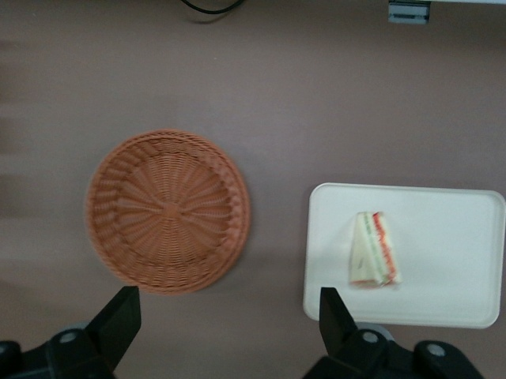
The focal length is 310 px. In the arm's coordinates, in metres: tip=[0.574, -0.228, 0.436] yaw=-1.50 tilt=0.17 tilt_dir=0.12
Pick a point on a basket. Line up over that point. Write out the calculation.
Basket: pixel (168, 212)
Spot straight below the gripper: (249, 224)
Offset right in the picture ≈ -0.154 m
Offset up in the picture ≈ 0.020 m
Picture right, in the arm's axes = (cos(yaw), sin(yaw)) = (cos(-1.50), sin(-1.50)) = (0.071, -0.997)
Picture up, in the arm's axes = (-sin(yaw), cos(yaw)) = (0.997, 0.071)
Move = offset right × picture right + offset up × picture up = -0.154 × (0.071, -0.997) + 0.020 × (0.997, 0.071) = (0.009, 0.155) m
Goal = tip + move = (0.574, -0.228) + (0.009, 0.155) = (0.583, -0.073) m
Length of the move = √(0.009² + 0.155²) = 0.155 m
Lined up to begin with (within 0.02 m)? 0.155 ≥ 0.02, so no
